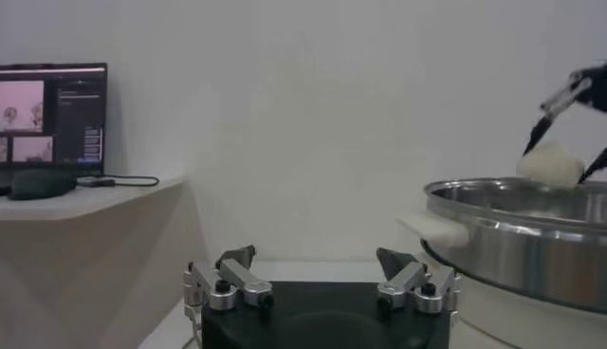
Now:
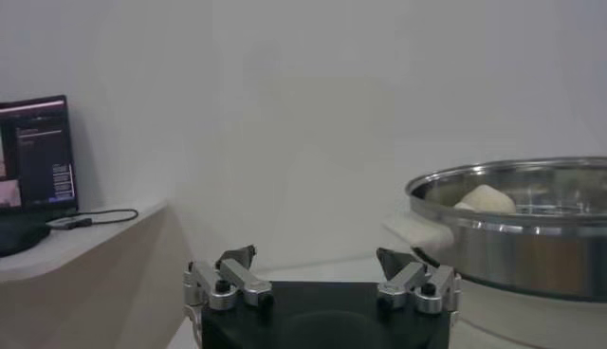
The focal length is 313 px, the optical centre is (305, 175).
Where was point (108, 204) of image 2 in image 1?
[132, 171]
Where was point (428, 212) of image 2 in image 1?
[445, 211]
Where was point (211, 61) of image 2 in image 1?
[248, 47]
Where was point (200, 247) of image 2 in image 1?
[211, 226]
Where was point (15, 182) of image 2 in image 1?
[50, 139]
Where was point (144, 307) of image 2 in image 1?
[149, 278]
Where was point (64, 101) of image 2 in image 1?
[104, 69]
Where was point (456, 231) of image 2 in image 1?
[472, 230]
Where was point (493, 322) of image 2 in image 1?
[498, 327]
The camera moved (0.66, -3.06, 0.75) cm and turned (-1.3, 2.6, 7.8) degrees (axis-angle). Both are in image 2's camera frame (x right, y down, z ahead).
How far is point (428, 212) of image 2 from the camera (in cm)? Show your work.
Match in image 1: (445, 211)
Lens distortion: small
Corrected for the turn = (445, 211) rotated by (1.3, -2.6, -7.8) degrees = (431, 185)
Shift in y = 185 - 212 = -27 px
Pixels from centre = 185 - 175 = 10 px
Depth = (focal length * move down - pixels from centre * move ahead) / shift = (313 * (-3.06) - 10 * 0.75) / (-27) = (-957.78 - 7.5) / (-27) = -965.28 / (-27) = 35.8 cm
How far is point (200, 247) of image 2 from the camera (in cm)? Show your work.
Match in image 1: (211, 226)
Lens distortion: small
Corrected for the turn = (211, 226) rotated by (1.3, -2.6, -7.8) degrees = (203, 233)
Shift in y = 233 - 247 = -14 px
Pixels from centre = 233 - 175 = 58 px
Depth = (focal length * move down - pixels from centre * move ahead) / shift = (313 * (-3.06) - 58 * 0.75) / (-14) = (-957.78 - 43.5) / (-14) = -1001.28 / (-14) = 71.5 cm
